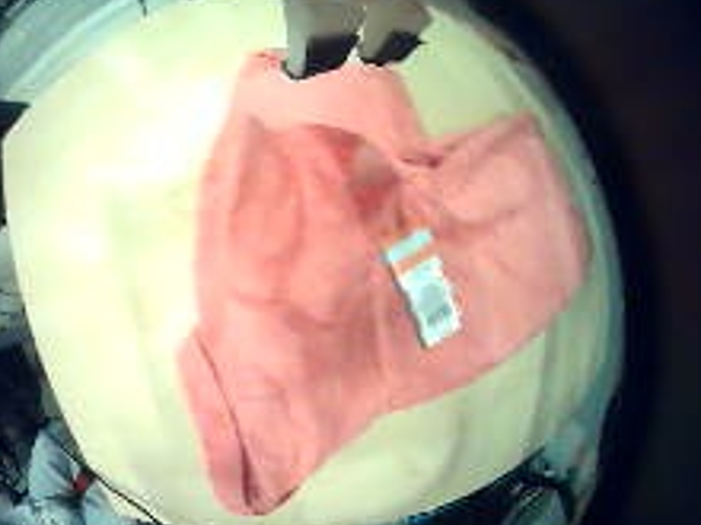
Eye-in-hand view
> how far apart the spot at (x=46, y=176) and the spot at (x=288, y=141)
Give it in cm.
31.9 cm
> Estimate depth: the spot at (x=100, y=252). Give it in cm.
15.8 cm
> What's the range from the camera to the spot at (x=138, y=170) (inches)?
7.0 in
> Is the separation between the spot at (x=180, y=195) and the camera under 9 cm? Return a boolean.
false
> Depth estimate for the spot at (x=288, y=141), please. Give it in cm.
19.8 cm
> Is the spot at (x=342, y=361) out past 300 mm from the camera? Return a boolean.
false
